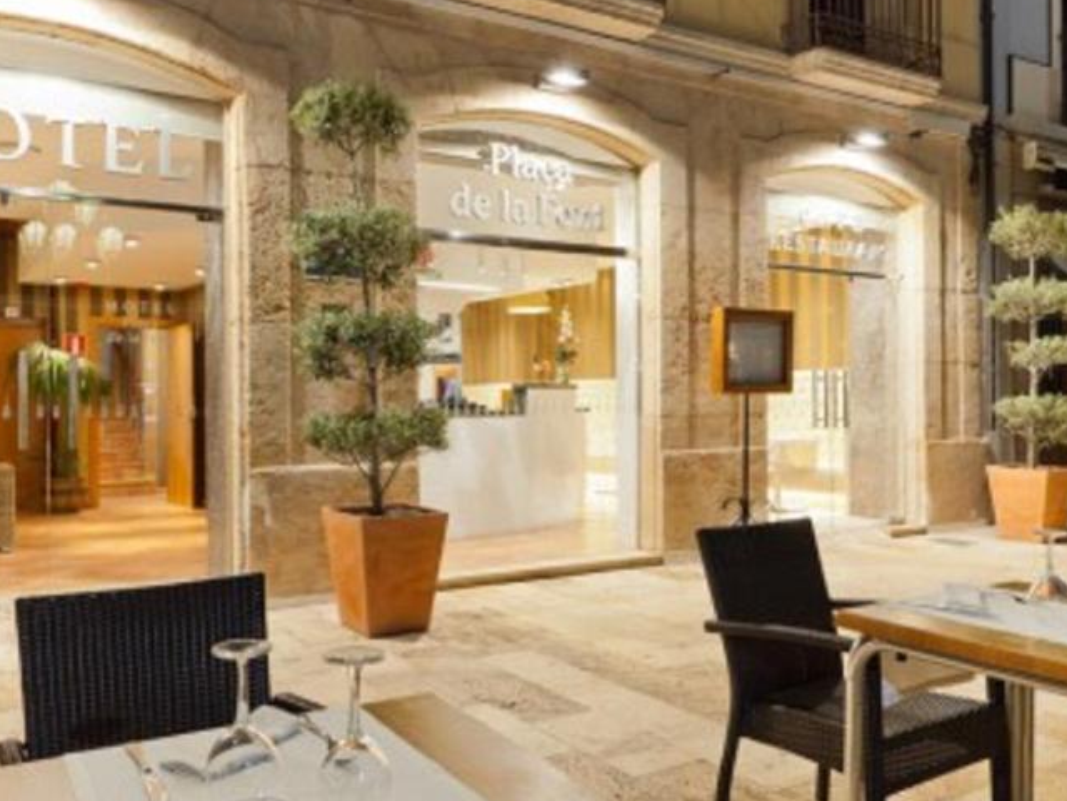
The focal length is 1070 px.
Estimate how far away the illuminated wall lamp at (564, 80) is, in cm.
718.0
